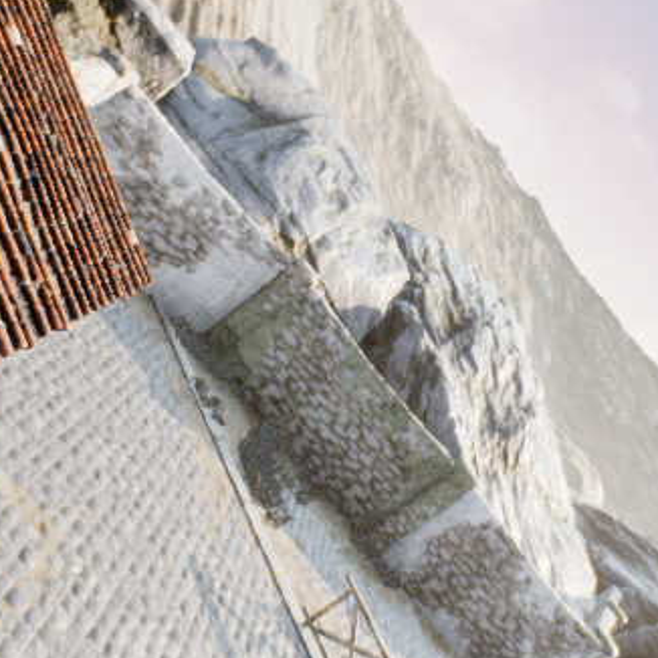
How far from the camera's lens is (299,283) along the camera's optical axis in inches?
596

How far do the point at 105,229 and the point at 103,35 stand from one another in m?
8.67

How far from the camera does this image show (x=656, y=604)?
88.6 feet

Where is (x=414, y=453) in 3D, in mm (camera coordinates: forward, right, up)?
(16031, 2123, -2937)

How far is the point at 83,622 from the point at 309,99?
16.9 metres

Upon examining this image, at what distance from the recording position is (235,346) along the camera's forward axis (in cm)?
1571

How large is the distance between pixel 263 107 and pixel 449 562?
13.5 m

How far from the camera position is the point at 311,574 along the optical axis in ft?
44.4

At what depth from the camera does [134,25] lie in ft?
44.7

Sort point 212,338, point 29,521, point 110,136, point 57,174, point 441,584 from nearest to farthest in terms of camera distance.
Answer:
point 57,174, point 29,521, point 110,136, point 212,338, point 441,584

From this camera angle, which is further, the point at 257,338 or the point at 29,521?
the point at 257,338

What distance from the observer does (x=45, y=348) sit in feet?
35.4

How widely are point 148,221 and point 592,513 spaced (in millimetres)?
32045

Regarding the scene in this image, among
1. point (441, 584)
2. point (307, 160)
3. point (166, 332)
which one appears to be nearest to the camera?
point (166, 332)

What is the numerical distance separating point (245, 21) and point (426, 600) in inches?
1241

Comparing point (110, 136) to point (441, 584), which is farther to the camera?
point (441, 584)

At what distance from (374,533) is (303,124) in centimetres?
1202

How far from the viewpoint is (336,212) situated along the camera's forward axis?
18.0 metres

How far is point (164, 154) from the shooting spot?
13859 mm

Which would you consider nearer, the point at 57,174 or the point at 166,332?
the point at 57,174

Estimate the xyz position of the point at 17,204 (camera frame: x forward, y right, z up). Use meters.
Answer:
(5.54, -2.64, 1.08)

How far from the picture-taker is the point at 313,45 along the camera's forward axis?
74565 millimetres

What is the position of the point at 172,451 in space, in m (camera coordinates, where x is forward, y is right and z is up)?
(12.07, -2.79, -2.13)
